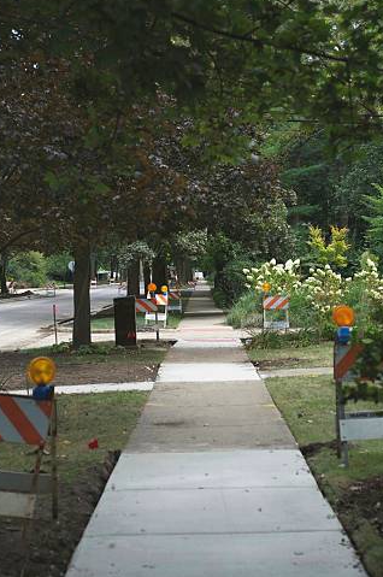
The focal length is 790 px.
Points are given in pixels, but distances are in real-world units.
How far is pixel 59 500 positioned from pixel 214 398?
4656 mm

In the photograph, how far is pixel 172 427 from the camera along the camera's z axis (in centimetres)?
853

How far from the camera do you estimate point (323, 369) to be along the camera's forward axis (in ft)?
42.7

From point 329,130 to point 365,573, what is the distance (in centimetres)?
292

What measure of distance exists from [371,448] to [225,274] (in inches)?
1094

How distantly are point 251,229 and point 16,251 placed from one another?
12561mm

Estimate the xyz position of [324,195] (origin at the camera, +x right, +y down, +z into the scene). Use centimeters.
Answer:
(948, -660, 5626)

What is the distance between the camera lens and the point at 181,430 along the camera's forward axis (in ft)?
27.3

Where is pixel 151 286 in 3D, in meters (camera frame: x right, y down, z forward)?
(-1.15, -0.07, 22.41)

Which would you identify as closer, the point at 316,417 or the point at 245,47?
the point at 245,47

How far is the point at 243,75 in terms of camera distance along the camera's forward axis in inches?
217

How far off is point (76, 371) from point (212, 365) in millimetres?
2443

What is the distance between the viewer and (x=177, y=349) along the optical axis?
17.3m

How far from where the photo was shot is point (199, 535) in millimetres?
4962

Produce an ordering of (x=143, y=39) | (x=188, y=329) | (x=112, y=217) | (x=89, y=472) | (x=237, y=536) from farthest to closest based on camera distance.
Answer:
(x=188, y=329) → (x=112, y=217) → (x=89, y=472) → (x=237, y=536) → (x=143, y=39)

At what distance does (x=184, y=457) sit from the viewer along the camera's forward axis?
23.4 feet

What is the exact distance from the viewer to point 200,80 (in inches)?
176

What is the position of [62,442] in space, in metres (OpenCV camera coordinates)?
(-1.33, 1.58, 8.03)

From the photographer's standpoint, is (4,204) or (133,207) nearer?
(4,204)

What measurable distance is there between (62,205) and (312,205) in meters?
48.2

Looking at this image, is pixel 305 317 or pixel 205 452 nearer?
pixel 205 452

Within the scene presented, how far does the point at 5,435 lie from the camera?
503 centimetres

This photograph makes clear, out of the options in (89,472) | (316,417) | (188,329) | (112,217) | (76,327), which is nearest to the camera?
(89,472)
